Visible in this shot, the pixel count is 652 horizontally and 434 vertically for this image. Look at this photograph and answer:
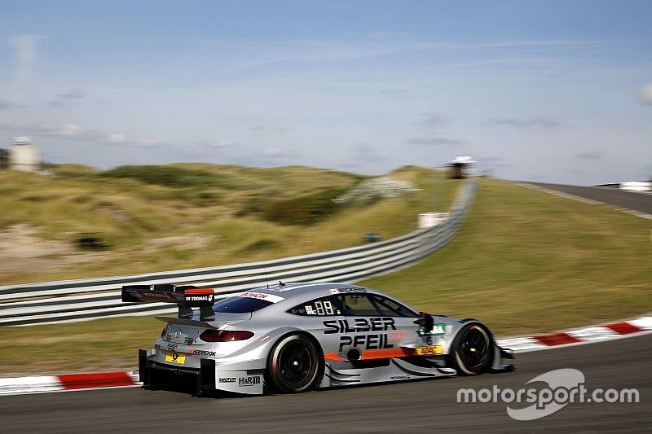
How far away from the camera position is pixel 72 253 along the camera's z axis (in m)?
33.7

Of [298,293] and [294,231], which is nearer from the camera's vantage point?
[298,293]

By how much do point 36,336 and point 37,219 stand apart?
94.4ft

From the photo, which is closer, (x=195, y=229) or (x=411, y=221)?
(x=411, y=221)

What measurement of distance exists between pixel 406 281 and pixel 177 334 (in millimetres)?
12713

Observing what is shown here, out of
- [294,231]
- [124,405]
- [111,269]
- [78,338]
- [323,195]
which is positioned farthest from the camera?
[323,195]

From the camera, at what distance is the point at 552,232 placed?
27.7 m

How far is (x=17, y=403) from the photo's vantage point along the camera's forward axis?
8.00m

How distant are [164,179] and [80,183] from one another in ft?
34.4

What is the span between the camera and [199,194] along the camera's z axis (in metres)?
57.7

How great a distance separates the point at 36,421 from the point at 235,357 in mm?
1816

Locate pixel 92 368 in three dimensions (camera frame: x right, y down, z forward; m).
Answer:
(-2.83, 1.84, 10.19)

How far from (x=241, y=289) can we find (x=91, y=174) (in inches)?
2158

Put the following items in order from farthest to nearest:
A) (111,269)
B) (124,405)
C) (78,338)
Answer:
1. (111,269)
2. (78,338)
3. (124,405)

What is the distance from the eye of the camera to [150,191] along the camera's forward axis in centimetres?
5606

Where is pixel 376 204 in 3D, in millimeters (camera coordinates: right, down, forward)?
(2327, -568, 38969)

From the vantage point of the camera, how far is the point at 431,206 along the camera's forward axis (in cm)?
3641

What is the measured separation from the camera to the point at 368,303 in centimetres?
909

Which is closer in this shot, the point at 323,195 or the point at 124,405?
the point at 124,405

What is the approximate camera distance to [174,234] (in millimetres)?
41781

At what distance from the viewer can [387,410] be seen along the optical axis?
7.30m

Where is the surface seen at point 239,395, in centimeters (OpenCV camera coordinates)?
(-83, 170, 801)

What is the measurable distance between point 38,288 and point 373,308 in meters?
7.82
